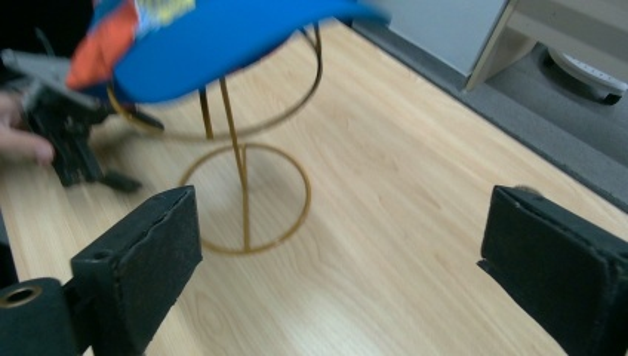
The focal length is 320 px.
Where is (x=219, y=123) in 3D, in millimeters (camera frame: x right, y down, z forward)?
(-138, -79, 475)

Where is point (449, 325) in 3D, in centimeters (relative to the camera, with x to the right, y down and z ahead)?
(13.3, 14.4, 31.3)

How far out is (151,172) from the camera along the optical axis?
413 mm

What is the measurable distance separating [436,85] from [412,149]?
126.0 cm

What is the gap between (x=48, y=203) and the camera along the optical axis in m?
0.370

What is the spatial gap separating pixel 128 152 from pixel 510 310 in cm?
49.0

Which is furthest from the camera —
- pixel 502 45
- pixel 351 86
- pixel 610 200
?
pixel 502 45

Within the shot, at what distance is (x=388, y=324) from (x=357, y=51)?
1.567ft

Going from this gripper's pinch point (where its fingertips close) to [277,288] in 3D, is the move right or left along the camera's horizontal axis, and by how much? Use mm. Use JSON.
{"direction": "left", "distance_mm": 45}

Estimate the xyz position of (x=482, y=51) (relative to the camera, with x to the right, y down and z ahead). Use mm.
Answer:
(722, -541, 1370)

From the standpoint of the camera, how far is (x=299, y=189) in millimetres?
403

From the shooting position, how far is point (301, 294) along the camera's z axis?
12.75 inches

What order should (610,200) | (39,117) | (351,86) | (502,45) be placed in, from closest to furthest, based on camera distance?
1. (39,117)
2. (351,86)
3. (610,200)
4. (502,45)

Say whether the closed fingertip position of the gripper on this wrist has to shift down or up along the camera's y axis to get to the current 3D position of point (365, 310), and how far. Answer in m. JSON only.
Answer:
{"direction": "down", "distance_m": 0.125}

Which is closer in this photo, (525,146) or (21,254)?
(21,254)

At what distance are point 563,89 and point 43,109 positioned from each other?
200.6 centimetres

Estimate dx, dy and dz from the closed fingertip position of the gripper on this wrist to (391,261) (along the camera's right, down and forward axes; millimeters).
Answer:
(76, 85, 238)

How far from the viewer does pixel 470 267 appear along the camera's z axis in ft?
1.148

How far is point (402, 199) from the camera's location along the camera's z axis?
402 mm

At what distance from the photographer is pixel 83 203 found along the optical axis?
0.373m

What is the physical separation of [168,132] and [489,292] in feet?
1.473

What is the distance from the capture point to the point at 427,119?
0.496 m

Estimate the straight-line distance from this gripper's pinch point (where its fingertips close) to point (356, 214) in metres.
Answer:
0.278

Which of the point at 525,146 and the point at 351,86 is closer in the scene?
the point at 351,86

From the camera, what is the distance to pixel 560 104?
1.513 metres

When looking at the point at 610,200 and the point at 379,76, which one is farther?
the point at 610,200

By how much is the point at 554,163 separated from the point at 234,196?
4.616 ft
